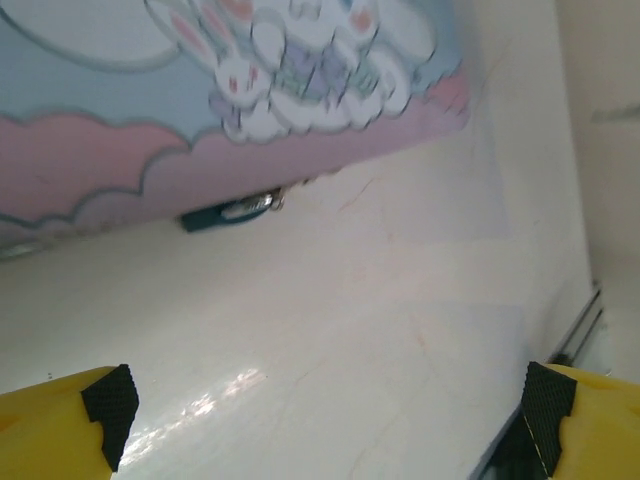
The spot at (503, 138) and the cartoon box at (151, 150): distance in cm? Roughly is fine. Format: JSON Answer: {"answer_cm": 37}
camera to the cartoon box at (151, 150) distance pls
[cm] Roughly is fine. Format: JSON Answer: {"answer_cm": 7}
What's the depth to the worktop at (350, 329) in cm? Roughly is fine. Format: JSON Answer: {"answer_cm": 21}
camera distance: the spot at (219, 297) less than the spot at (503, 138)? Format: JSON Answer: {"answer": true}
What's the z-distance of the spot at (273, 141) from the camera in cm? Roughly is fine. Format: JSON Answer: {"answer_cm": 9}
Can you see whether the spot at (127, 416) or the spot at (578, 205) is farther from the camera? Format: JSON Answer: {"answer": "spot at (578, 205)"}
